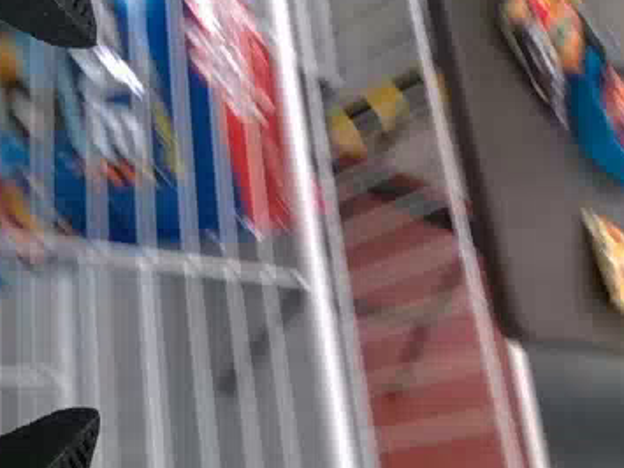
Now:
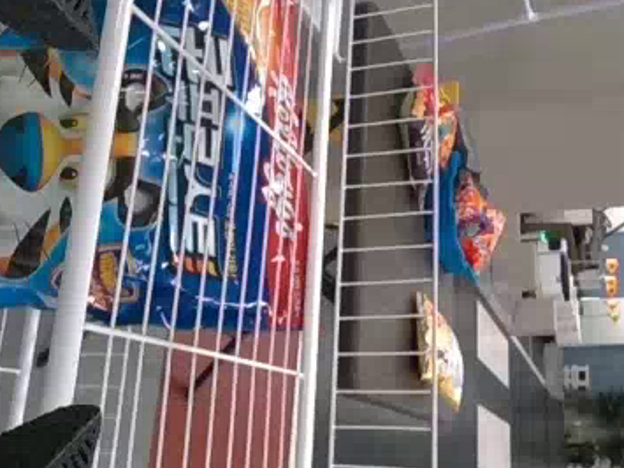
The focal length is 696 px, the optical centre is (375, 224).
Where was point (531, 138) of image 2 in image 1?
out of view
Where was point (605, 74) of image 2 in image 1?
out of view
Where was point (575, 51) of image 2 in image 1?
out of view
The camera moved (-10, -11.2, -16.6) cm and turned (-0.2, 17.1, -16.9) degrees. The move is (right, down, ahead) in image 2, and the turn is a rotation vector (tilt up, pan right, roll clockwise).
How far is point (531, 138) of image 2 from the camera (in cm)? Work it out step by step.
In image 1: out of view, so can't triangulate
Estimated depth ≈ 193.5 cm
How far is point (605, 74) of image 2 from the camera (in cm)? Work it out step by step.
In image 1: out of view, so can't triangulate
Estimated depth ≈ 173.4 cm
